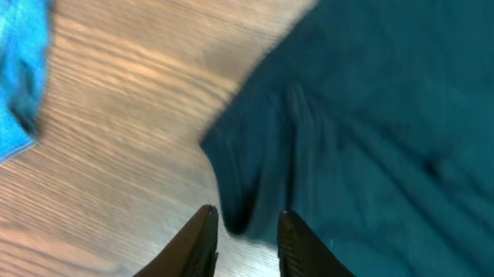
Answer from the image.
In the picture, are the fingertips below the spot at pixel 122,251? No.
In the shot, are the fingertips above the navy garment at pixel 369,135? No.
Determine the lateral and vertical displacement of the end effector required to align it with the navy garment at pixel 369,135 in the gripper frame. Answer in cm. The alignment correction needed for the navy garment at pixel 369,135 in the tool frame is 8.6 cm to the right and 2.8 cm down.
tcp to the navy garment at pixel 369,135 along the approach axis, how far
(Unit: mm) To be level with the navy garment at pixel 369,135, the gripper must still advance 107 mm.
